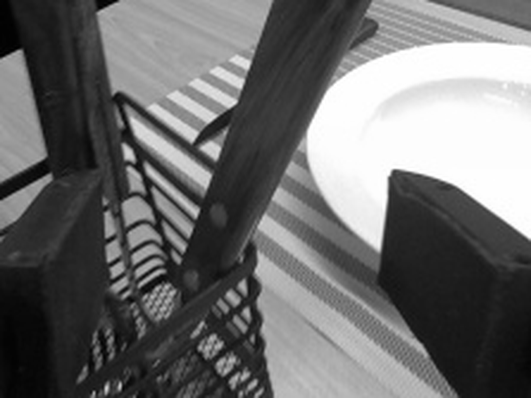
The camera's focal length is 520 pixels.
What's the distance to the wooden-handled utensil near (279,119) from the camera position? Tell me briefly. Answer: I'd estimate 106 millimeters.
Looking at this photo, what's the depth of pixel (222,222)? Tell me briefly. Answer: 125 millimeters from the camera.
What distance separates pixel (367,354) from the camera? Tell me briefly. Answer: It's 255 millimeters away.
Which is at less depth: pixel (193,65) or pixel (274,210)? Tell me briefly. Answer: pixel (274,210)
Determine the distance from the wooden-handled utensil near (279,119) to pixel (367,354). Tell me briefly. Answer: Estimated: 179 millimeters.
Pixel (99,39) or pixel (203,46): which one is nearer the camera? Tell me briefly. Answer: Pixel (99,39) is closer to the camera.
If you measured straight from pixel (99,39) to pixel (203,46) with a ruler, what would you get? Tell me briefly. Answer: It comes to 306 millimeters.
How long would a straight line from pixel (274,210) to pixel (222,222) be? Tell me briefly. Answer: That's roughly 193 millimeters.
